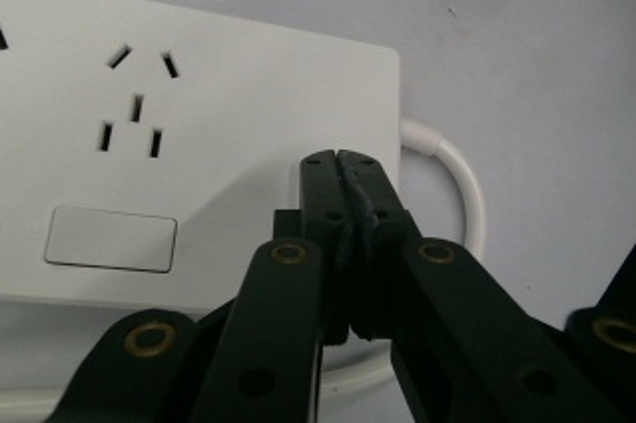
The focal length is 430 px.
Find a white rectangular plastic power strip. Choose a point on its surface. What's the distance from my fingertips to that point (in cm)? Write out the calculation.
Where the fingertips would meet: pixel (345, 191), depth ~ 11.2 cm
White rectangular plastic power strip: pixel (106, 120), depth ~ 11.4 cm
Ahead = object depth - fingertip depth = 11.4 - 11.2 = 0.2 cm
Right of the fingertips ~ -6.3 cm
Down from the fingertips ~ -1.9 cm
Distance = sqrt(ahead**2 + right**2 + down**2) = sqrt(0.2**2 + (-6.3)**2 + (-1.9)**2) = 6.6 cm
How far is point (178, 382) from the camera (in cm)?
5.4
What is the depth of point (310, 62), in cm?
13.3
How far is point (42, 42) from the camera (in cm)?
11.5
